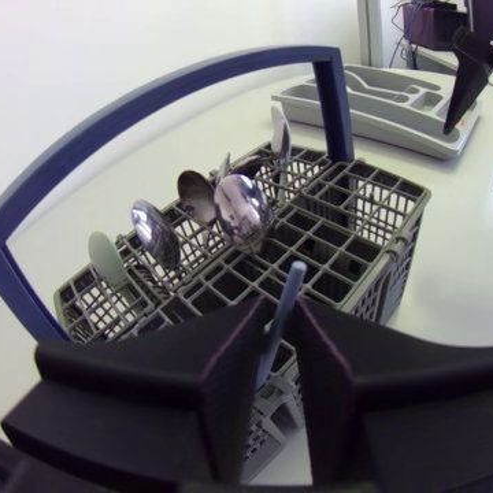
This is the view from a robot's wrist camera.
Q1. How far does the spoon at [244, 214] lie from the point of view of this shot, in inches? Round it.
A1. Depth: 6in.

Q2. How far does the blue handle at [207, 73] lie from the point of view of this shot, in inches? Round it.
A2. Depth: 4in.

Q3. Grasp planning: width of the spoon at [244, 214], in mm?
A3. The spoon at [244, 214]: about 27mm.

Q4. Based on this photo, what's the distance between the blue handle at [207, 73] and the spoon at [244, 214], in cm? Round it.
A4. roughly 7cm

